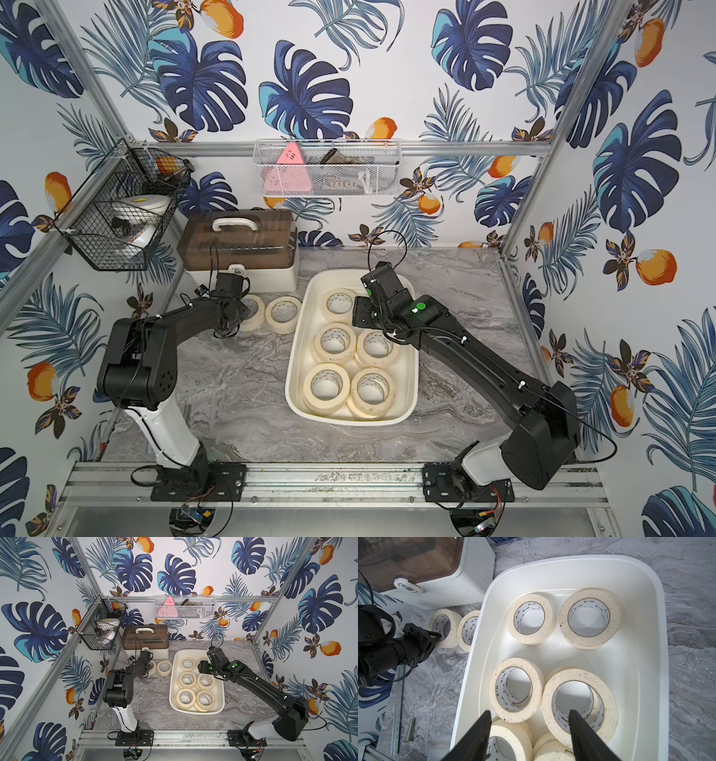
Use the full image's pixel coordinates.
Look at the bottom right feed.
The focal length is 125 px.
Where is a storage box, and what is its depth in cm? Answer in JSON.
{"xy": [476, 653], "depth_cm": 28.7}
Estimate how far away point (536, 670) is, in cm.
24.7
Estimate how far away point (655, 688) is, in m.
0.171
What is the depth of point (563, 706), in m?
0.277
